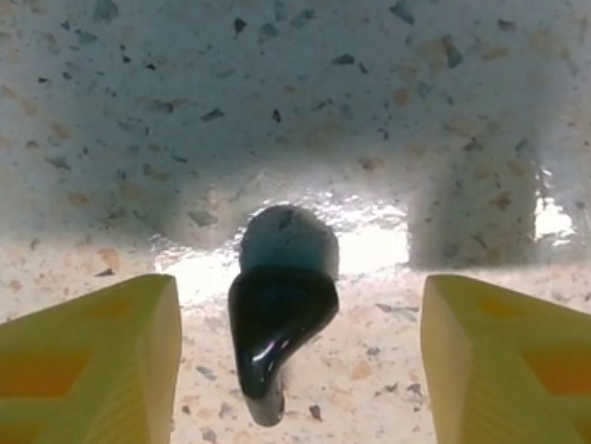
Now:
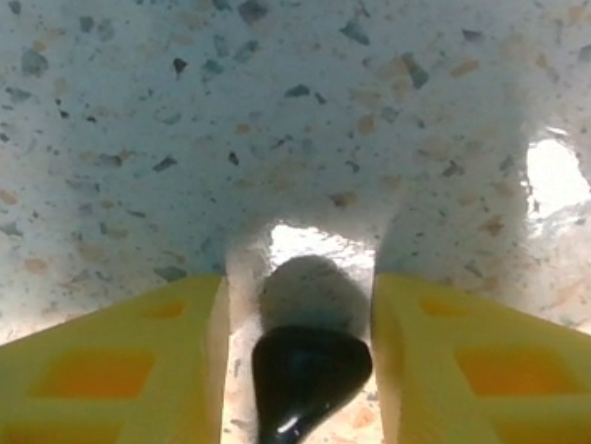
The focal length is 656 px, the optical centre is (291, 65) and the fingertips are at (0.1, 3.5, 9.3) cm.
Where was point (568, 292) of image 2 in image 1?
[562, 269]
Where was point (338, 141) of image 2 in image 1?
[373, 109]
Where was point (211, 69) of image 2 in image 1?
[267, 31]
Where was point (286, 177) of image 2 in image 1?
[322, 138]
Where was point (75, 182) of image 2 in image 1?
[127, 124]
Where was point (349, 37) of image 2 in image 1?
[397, 15]
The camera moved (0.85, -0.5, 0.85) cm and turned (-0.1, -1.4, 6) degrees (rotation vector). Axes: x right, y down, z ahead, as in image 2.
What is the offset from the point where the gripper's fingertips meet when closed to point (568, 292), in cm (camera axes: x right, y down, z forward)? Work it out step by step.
Match in image 1: (562, 269)
Lens distortion: small
With the camera's turn undone = (562, 269) rotated by (0.1, 1.4, -6) degrees = (601, 239)
Disparity in y = 239 - 292 = -53 px
Pixels from centre = 239 - 65 = 174 px
Depth = (focal length · move down - pixels from centre · move ahead) / disparity = (656 · (-0.5) - 174 · 0.85) / (-53) = (-328 - 147.9) / (-53) = -475.9 / (-53) = 9.0 cm
Right of the camera = (x - centre x) · depth / focal length = (568 - 291) · 9.0 / 656 = 3.8 cm
Down from the camera = (y - centre y) · depth / focal length = (292 - 65) · 9.0 / 656 = 3.1 cm
Offset = (right, down, depth) - fingertips = (3.8, 3.1, 9.0) - (0.1, 3.5, 9.3) = (3.7, -0.4, -0.3) cm
Would the fingertips close on that exact spot? maybe
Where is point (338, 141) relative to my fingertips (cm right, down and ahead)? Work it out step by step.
Match in image 1: (373, 109)
Lens distortion: small
With the camera's turn undone = (373, 109) rotated by (0.1, 1.4, -6) degrees = (393, 98)
Disparity in x = 393 - 338 = 55 px
Pixels from centre = 393 - 291 = 102 px
Depth = (focal length · move right - pixels from centre · move ahead) / disparity = (656 · 0.85 - 102 · 0.85) / 55 = (557.6 - 86.7) / 55 = 470.9 / 55 = 8.6 cm
Right of the camera = (x - centre x) · depth / focal length = (338 - 291) · 8.6 / 656 = 0.6 cm
Down from the camera = (y - centre y) · depth / focal length = (141 - 65) · 8.6 / 656 = 1.0 cm
Offset = (right, down, depth) - fingertips = (0.6, 1.0, 8.6) - (0.1, 3.5, 9.3) = (0.5, -2.5, -0.7) cm
Would the fingertips close on that exact spot? no
